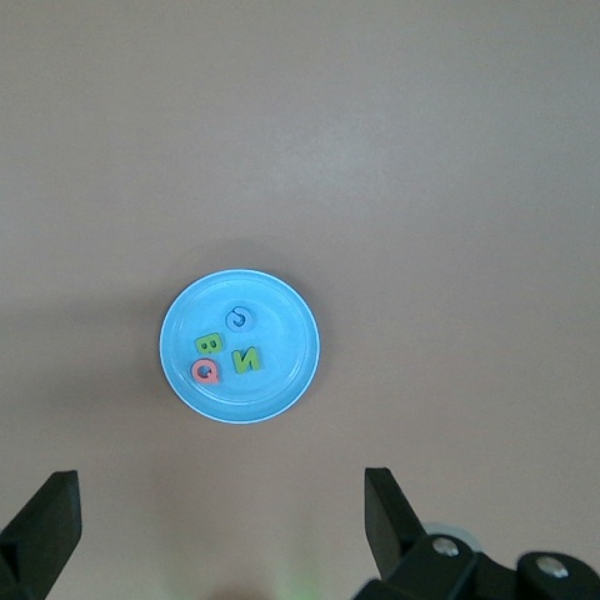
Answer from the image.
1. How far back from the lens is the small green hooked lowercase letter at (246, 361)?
about 61.7 cm
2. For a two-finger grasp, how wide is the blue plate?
about 19.7 cm
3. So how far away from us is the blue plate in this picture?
about 61.8 cm
